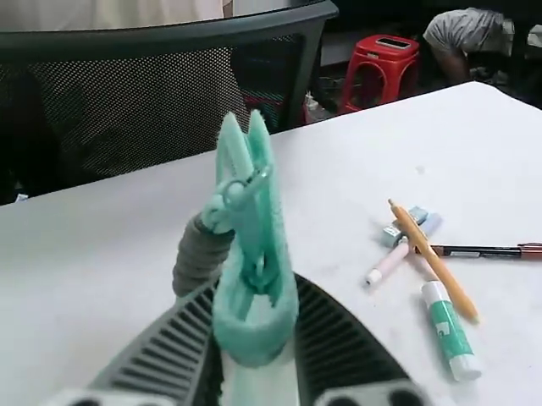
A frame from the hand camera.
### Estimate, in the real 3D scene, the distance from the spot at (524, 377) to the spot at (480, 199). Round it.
7 inches

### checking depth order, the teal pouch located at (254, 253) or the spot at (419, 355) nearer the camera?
the teal pouch located at (254, 253)

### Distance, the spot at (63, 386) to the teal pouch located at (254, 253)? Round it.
8 inches

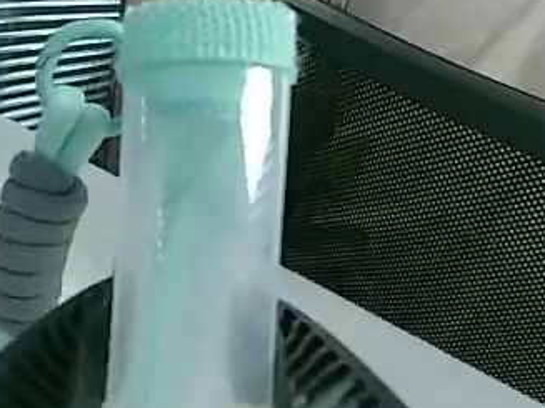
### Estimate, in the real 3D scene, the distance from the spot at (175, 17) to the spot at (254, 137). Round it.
1 inch

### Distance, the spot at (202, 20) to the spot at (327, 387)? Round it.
2 inches

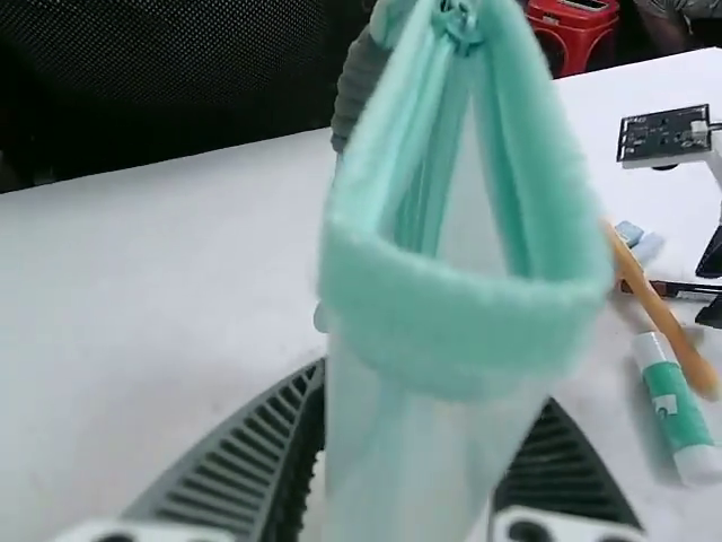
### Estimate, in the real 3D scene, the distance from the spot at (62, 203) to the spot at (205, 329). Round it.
5 inches

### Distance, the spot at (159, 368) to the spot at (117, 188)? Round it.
5 inches

